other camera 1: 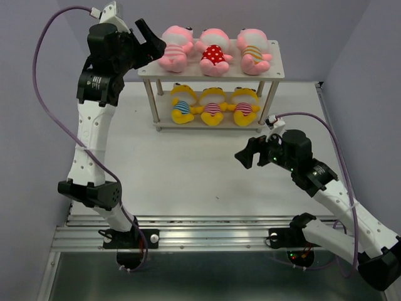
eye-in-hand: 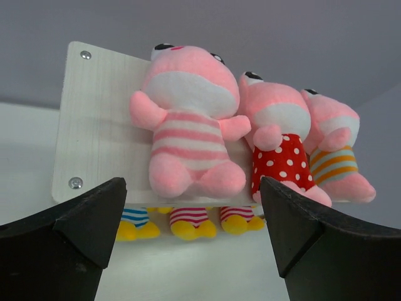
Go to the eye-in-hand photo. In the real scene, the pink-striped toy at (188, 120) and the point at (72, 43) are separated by 16.7cm, point to point.
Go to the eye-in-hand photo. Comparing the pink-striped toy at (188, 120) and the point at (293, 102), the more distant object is the point at (293, 102).
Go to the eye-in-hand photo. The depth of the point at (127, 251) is 54.3cm.
